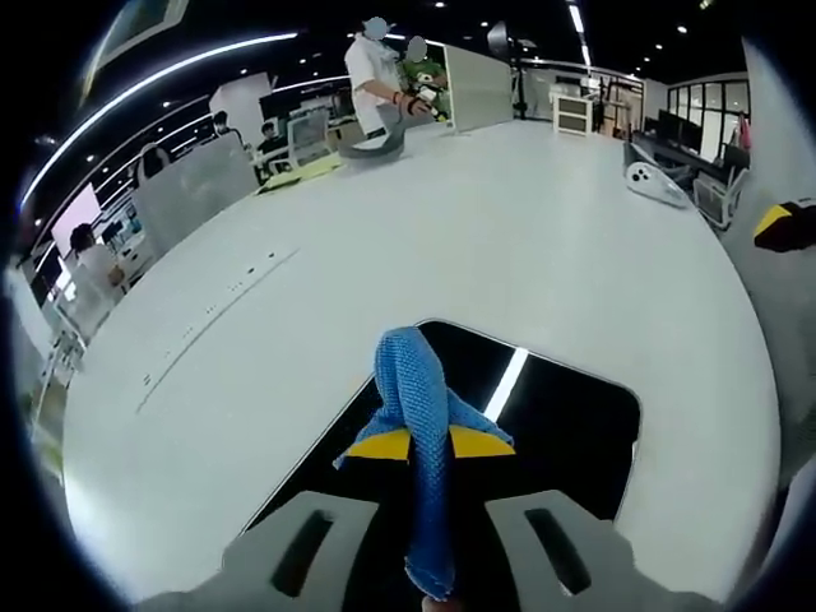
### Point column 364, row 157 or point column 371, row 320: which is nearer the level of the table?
Point column 371, row 320.

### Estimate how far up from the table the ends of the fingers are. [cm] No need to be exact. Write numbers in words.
Two centimetres.

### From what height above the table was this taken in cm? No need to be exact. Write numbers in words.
Fourteen centimetres.

